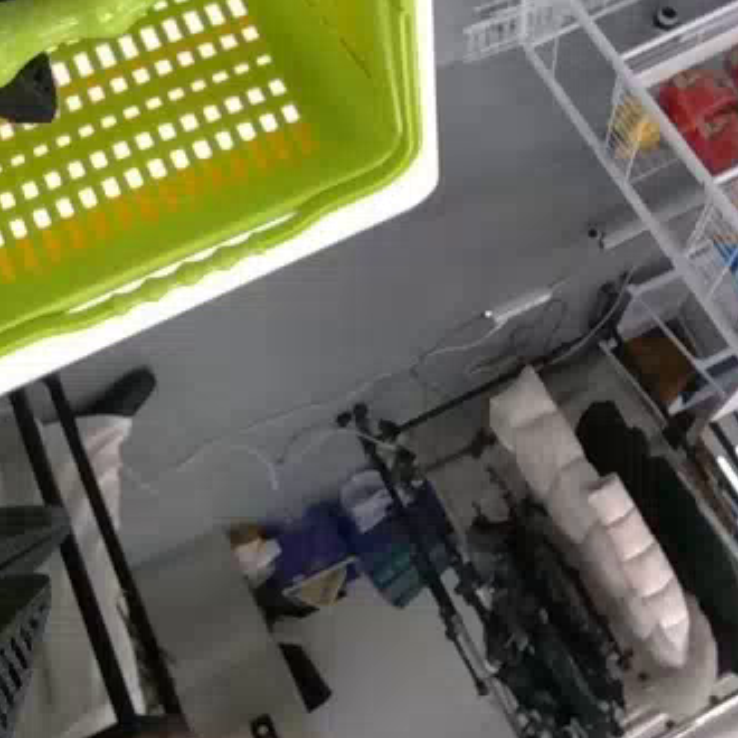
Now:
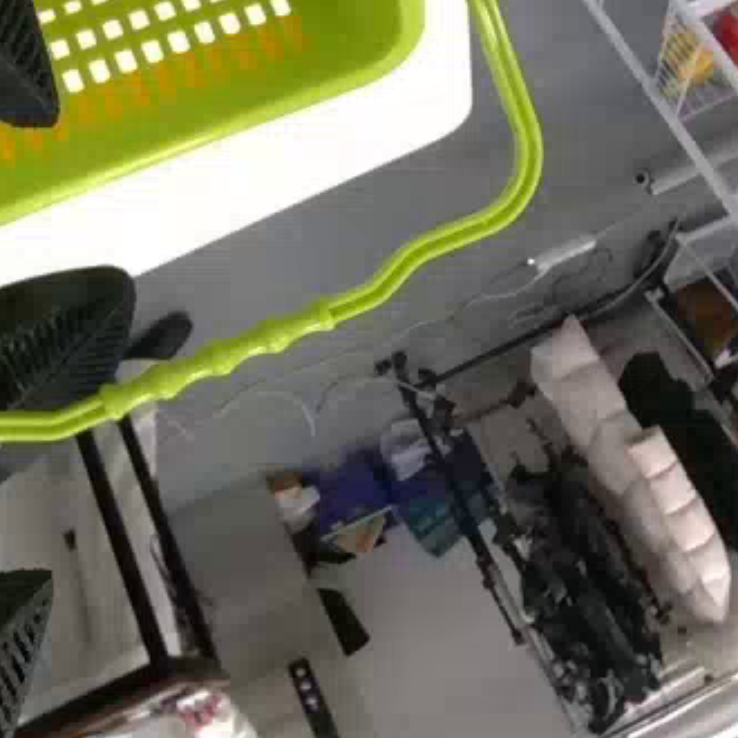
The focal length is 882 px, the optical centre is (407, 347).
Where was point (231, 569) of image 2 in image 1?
[192, 625]
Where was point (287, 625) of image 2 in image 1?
[249, 681]
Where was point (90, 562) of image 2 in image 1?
[52, 621]
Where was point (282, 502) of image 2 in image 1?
[244, 555]
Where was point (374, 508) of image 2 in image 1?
[335, 560]
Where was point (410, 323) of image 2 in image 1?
[372, 375]
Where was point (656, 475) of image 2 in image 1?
[614, 521]
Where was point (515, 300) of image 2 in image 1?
[474, 351]
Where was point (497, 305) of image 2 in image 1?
[456, 356]
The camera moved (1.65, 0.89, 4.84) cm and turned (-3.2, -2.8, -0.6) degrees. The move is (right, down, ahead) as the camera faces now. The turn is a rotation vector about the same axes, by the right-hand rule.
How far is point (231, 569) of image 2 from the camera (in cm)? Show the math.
Same point in image 1: (192, 625)
Lens distortion: small
Without the rotation = (192, 625) rotated by (3.2, 2.8, 0.6) degrees = (238, 567)
Shift in x = 238 - 231 = 7 px, too small to triangulate
Depth by eye ≈ 369.3 cm
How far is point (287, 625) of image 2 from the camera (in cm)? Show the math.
Same point in image 1: (249, 681)
Lens distortion: small
Without the rotation = (249, 681) rotated by (3.2, 2.8, 0.6) degrees = (293, 622)
Shift in x = 293 - 287 = 6 px, too small to triangulate
Depth by eye ≈ 363.3 cm
